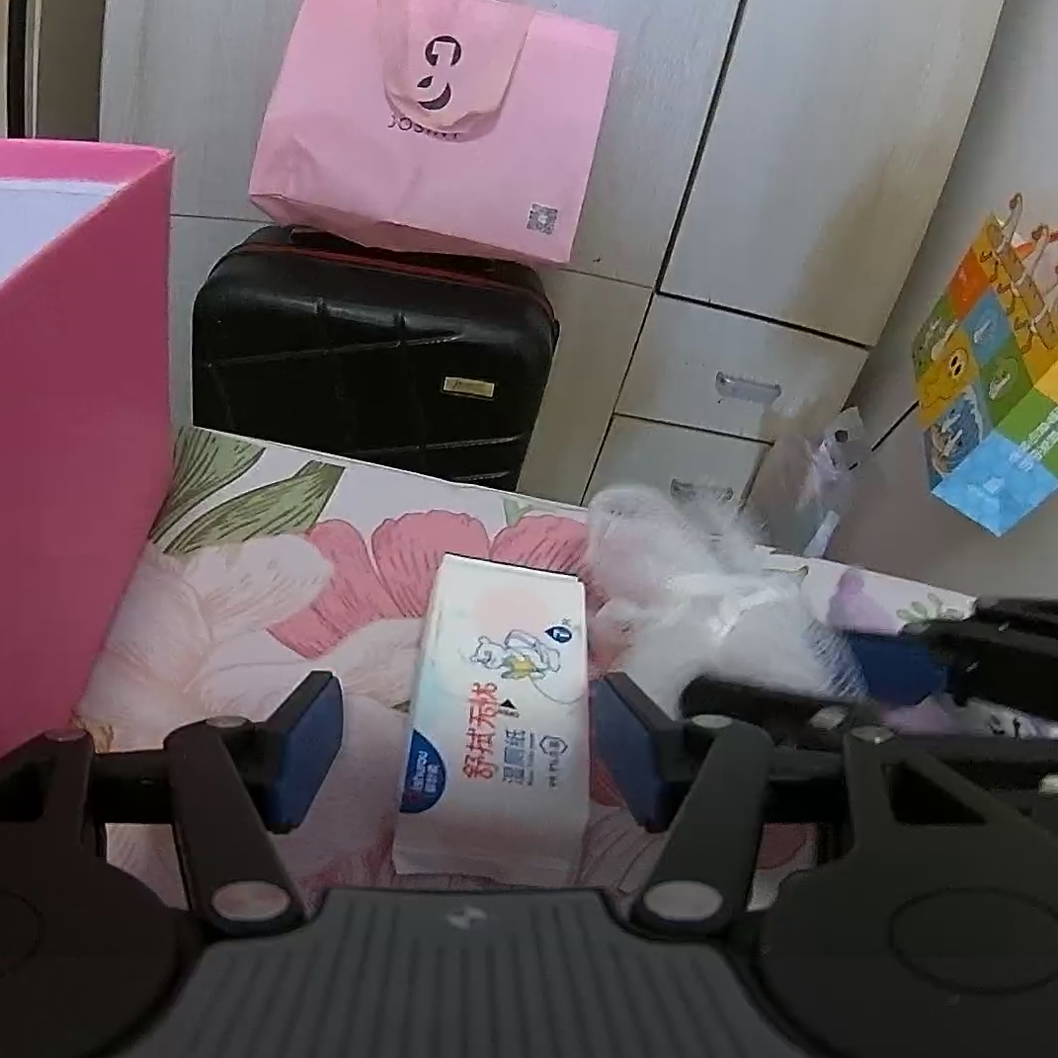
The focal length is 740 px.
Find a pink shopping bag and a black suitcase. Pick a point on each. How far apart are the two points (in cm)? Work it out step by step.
Pink shopping bag: pixel (423, 118), depth ≈ 61.3 cm
Black suitcase: pixel (417, 363), depth ≈ 66.3 cm
Offset across the image ≈ 23.0 cm
Depth offset = 66.3 - 61.3 = 5.0 cm
Straight-line distance = √(offset across the image² + depth offset²) = √(23.0² + 5.0²) = 23.5 cm
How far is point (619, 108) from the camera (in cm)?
70.5
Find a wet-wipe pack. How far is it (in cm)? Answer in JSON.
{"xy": [494, 800], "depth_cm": 14.9}
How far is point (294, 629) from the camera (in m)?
0.197
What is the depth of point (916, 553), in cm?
74.9
